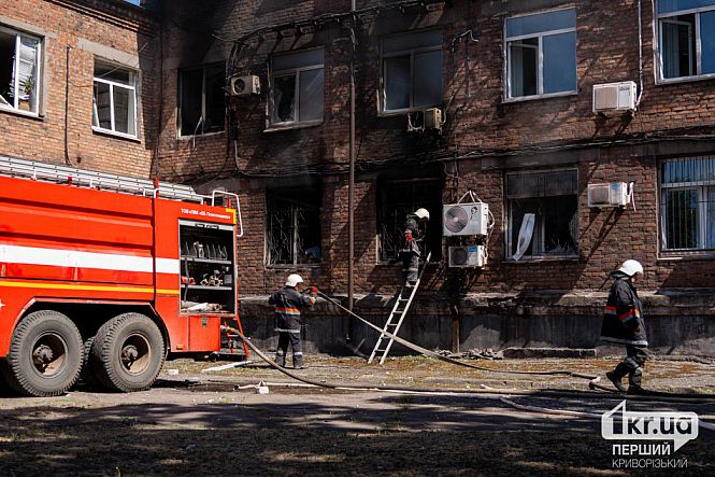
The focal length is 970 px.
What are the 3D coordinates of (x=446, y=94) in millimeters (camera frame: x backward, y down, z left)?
(-18766, -2800, -1734)

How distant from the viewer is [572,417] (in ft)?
30.9

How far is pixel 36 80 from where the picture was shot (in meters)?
19.8

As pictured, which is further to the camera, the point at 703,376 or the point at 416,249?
the point at 416,249

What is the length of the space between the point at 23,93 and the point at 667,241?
1285 cm

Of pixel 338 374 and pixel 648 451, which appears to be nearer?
pixel 648 451

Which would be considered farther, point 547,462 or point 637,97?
point 637,97

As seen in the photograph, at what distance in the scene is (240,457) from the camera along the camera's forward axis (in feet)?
22.9

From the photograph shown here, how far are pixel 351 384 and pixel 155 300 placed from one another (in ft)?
9.46

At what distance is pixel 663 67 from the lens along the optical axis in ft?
55.1

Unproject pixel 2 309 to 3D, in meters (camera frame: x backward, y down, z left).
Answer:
(-11.12, 0.82, 4.09)

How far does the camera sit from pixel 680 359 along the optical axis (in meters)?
16.0

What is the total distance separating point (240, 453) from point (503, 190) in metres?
11.7

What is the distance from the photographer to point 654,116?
1669 cm

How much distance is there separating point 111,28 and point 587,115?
10.7 metres

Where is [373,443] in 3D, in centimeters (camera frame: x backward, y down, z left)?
(-759, 161, -13)

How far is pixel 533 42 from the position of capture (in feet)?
59.5

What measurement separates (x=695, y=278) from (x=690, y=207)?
1.25m

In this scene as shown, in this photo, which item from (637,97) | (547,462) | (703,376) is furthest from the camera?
(637,97)

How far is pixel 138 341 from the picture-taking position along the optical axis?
41.9ft

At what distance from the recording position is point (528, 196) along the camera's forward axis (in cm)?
1791

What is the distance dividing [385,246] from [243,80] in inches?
194

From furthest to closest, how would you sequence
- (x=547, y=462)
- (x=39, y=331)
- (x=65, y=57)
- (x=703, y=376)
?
(x=65, y=57) > (x=703, y=376) > (x=39, y=331) > (x=547, y=462)
